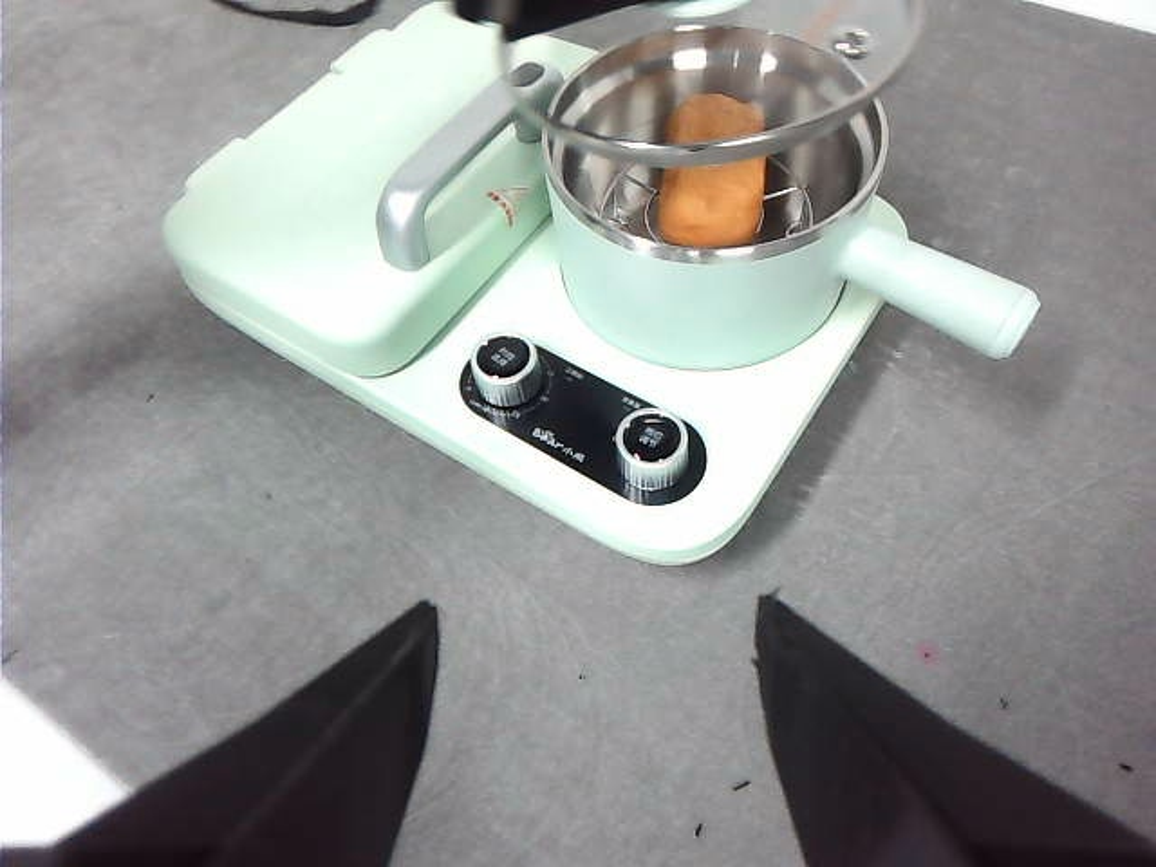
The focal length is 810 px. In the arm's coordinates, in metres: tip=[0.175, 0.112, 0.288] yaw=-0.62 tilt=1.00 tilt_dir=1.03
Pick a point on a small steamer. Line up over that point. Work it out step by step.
Small steamer: pixel (696, 298)
Where the gripper would land: below the picture
Gap right in the picture ≈ 0.029 m
Gap up in the picture ≈ 0.212 m
Picture right, in the arm's axes = (cos(yaw), sin(yaw)) = (cos(-0.62), sin(-0.62)) = (0.814, -0.581)
Picture up, in the arm's axes = (-sin(yaw), cos(yaw)) = (0.581, 0.814)
Move = gap right × picture right + gap up × picture up = 0.029 × (0.814, -0.581) + 0.212 × (0.581, 0.814) = (0.147, 0.156) m
Target = tip + move = (0.175, 0.112) + (0.147, 0.156) = (0.322, 0.268) m
Length of the move = √(0.147² + 0.156²) = 0.214 m
Already lined up (within 0.02 m)? 0.214 ≥ 0.02, so no
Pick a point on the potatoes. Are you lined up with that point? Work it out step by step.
Potatoes: pixel (708, 172)
Where the gripper would land: below the picture
Gap right in the picture ≈ 0.038 m
Gap up in the picture ≈ 0.262 m
Picture right, in the arm's axes = (cos(yaw), sin(yaw)) = (cos(-0.62), sin(-0.62)) = (0.814, -0.581)
Picture up, in the arm's axes = (-sin(yaw), cos(yaw)) = (0.581, 0.814)
Move = gap right × picture right + gap up × picture up = 0.038 × (0.814, -0.581) + 0.262 × (0.581, 0.814) = (0.183, 0.191) m
Target = tip + move = (0.175, 0.112) + (0.183, 0.191) = (0.358, 0.303) m
Length of the move = √(0.183² + 0.191²) = 0.265 m
Lined up (within 0.02 m)? 0.265 ≥ 0.02, so no
